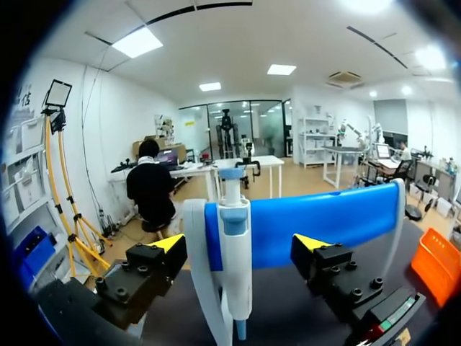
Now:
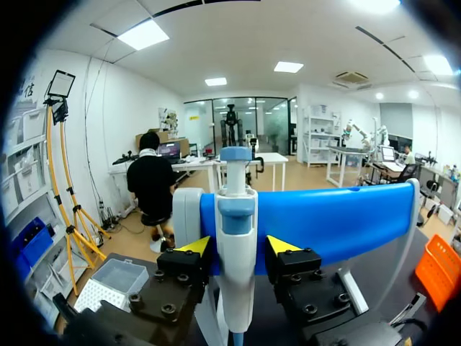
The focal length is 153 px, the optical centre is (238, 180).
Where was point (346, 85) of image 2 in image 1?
[339, 85]
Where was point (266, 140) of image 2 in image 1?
[262, 142]
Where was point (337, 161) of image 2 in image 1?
[333, 160]
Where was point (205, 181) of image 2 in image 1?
[203, 186]
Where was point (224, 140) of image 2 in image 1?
[220, 145]
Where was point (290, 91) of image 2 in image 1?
[284, 93]
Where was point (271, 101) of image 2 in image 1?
[266, 104]
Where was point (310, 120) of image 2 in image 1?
[304, 121]
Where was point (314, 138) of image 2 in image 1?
[309, 139]
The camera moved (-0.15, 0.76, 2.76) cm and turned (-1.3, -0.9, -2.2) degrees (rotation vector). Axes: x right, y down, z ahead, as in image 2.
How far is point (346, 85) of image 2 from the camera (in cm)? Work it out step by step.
Same point in image 1: (339, 85)
Lens distortion: too large to triangulate
Depth ≈ 289.1 cm
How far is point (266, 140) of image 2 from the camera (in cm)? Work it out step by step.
Same point in image 1: (262, 142)
Lens distortion: small
With the camera's turn undone = (262, 142) rotated by (1.3, 0.9, 2.2) degrees = (266, 139)
Parallax in y = 139 − 140 = -1 px, too small to triangulate
Depth ≈ 549.9 cm
